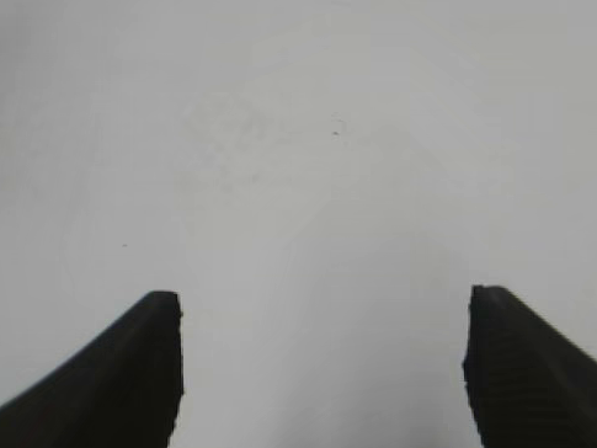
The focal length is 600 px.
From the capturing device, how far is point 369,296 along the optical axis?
1.234 feet

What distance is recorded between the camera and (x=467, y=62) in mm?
506

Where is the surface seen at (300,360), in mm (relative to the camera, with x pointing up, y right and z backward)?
(-79, 2, -353)

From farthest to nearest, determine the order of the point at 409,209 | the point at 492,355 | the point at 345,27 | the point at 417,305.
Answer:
the point at 345,27 > the point at 409,209 > the point at 417,305 > the point at 492,355

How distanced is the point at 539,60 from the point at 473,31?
0.213 ft

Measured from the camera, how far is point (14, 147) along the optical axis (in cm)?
45.6

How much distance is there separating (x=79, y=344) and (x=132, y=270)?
0.178ft

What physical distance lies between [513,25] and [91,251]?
406 millimetres

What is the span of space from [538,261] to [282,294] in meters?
0.168

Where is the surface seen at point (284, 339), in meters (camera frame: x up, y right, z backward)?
(-0.068, -0.008, -0.360)

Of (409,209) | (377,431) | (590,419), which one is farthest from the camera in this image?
(409,209)

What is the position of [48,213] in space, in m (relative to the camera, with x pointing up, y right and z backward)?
(0.007, -0.167, -0.419)

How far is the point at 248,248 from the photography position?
1.310ft

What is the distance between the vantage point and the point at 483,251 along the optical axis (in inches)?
15.51

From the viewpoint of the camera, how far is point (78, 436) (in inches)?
3.02

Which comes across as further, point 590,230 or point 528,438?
point 590,230

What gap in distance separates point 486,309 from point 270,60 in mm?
436

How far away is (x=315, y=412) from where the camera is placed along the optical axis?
1.097ft

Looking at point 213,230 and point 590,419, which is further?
point 213,230

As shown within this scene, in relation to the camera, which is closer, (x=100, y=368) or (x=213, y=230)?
(x=100, y=368)

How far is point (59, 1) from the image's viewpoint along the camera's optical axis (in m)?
0.560

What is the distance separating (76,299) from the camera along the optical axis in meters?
0.379

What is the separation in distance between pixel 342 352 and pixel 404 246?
86 millimetres
